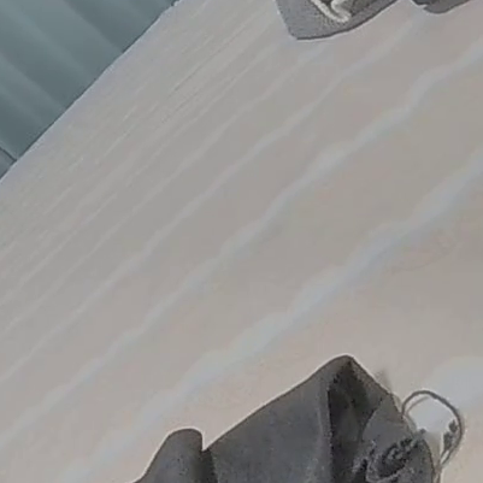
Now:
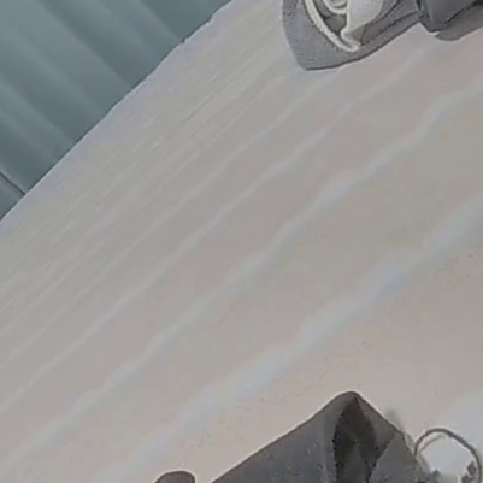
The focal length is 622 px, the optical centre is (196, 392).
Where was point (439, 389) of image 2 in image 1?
[424, 354]
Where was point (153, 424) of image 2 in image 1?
[157, 389]
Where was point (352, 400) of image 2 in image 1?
[345, 363]
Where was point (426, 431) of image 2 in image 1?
[413, 393]
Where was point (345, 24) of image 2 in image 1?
out of view
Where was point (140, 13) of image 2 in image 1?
out of view
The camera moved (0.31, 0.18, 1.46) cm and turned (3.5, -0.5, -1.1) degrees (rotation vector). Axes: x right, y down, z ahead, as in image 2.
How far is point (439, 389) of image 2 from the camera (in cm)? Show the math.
In image 1: (424, 354)
Lens distortion: too large to triangulate
Depth ≈ 16.2 cm
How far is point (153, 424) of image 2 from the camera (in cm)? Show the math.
In image 1: (157, 389)
Lens distortion: small
With the camera's turn undone = (157, 389) rotated by (-3.5, 0.5, 1.1) degrees = (162, 426)
Disparity in x = 162 - 153 = 9 px, too small to triangulate
Depth ≈ 26.2 cm
